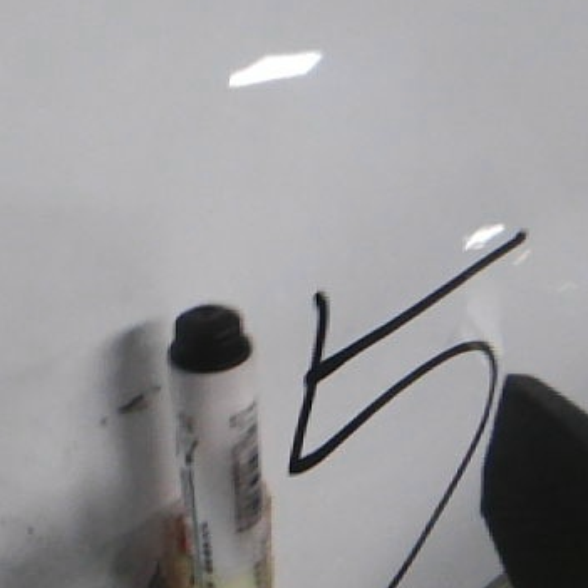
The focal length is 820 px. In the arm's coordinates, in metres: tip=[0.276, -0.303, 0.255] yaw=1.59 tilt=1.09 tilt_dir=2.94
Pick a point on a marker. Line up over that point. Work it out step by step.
Marker: pixel (221, 461)
Going straight down, the gripper lands at: (56, 567)
Gap right in the image ≈ 0.023 m
Gap up in the image ≈ 0.016 m
Image right, in the arm's axes = (cos(yaw), sin(yaw)) = (cos(1.59), sin(1.59)) = (-0.019, 1.000)
Image up, in the arm's axes = (-sin(yaw), cos(yaw)) = (-1.000, -0.019)
Move = gap right · image right + gap up · image up = 0.023 · (-0.019, 1.000) + 0.016 · (-1.000, -0.019) = (-0.016, 0.023) m
Goal = tip + move = (0.276, -0.303) + (-0.016, 0.023) = (0.260, -0.280) m
Length of the move = √((-0.016)² + 0.023²) = 0.028 m
Lined up before the move (within 0.02 m)? 0.028 ≥ 0.02, so no
